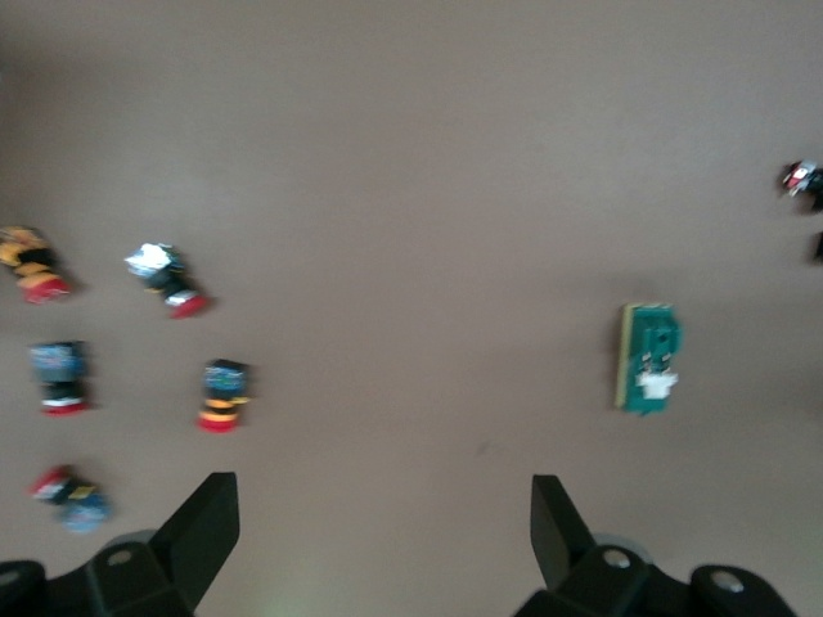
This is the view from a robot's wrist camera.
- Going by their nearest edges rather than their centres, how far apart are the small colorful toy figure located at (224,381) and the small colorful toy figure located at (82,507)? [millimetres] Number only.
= 154
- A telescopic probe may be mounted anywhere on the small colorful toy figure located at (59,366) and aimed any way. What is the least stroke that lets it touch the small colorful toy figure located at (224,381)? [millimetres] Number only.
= 126
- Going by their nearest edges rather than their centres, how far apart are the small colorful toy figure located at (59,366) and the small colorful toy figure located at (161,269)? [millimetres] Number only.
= 108
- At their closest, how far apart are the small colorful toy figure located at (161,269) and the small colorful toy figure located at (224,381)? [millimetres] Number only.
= 54
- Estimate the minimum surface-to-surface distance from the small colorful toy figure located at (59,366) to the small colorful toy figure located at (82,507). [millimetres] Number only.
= 74
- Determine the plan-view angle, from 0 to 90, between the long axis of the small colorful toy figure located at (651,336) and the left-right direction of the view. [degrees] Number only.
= 89
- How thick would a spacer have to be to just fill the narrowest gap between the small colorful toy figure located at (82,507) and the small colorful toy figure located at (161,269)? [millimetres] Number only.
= 227
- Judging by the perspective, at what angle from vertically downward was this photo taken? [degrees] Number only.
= 10
